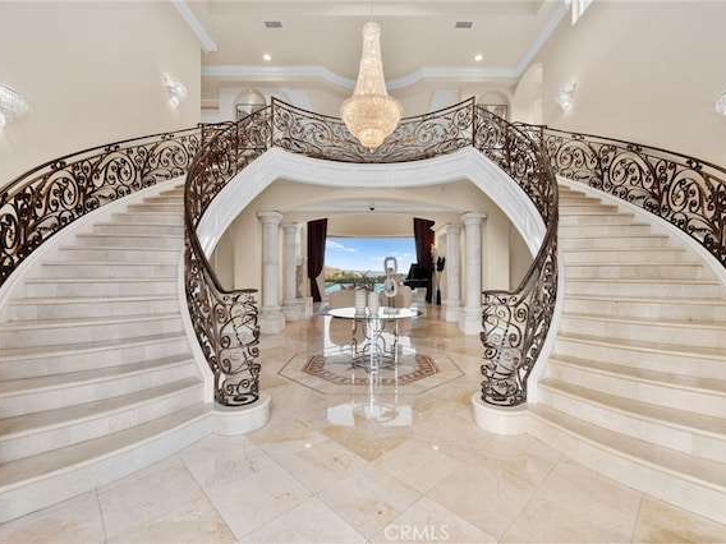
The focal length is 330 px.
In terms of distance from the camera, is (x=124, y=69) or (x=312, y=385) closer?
(x=312, y=385)

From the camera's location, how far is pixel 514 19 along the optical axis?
640cm

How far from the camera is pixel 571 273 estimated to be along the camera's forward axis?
3545 mm

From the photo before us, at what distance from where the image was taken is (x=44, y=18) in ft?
13.2

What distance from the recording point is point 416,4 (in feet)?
20.9

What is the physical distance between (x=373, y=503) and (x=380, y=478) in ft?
0.75

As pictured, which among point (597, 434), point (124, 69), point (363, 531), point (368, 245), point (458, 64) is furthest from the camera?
point (368, 245)

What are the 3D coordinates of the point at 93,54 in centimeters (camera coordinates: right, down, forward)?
(-375, -305, 471)

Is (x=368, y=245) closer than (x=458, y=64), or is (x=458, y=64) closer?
(x=458, y=64)

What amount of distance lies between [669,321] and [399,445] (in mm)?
2439

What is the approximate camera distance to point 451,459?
2.24m

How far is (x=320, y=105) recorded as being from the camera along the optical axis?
29.5 ft

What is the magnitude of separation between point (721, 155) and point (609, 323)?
102 inches

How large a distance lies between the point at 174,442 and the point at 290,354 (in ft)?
9.33

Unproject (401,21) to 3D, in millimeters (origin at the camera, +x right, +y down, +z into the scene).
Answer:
(815, -5136, 6643)

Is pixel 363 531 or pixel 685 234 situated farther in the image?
pixel 685 234

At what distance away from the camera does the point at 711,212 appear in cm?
342

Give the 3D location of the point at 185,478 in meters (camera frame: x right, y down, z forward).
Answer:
(-1.10, 1.29, 2.09)

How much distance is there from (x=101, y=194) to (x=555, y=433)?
600 centimetres

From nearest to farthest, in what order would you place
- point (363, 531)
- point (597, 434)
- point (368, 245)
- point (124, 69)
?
point (363, 531) → point (597, 434) → point (124, 69) → point (368, 245)

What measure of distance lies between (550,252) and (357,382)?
2.51 meters

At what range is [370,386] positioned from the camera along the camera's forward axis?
3.74 meters

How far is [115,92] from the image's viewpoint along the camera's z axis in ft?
16.5
